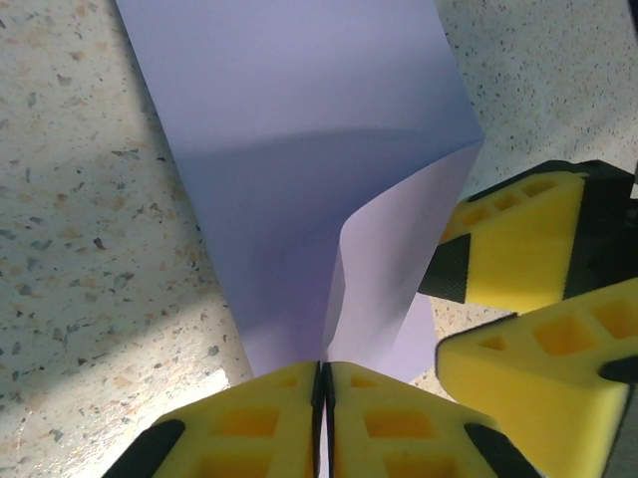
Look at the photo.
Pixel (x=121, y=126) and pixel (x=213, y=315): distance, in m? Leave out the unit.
0.062

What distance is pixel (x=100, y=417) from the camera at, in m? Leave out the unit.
0.110

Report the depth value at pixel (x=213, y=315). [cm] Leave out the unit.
12.6

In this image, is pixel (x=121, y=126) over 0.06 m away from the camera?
yep

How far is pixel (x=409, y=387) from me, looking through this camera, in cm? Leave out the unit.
7.4

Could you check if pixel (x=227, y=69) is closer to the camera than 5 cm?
nope

